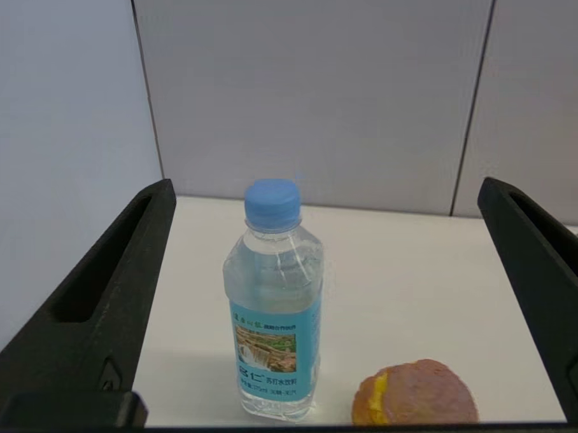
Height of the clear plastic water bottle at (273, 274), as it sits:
7 inches.
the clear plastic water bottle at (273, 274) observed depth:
9 inches.
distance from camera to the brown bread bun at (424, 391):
10 inches.
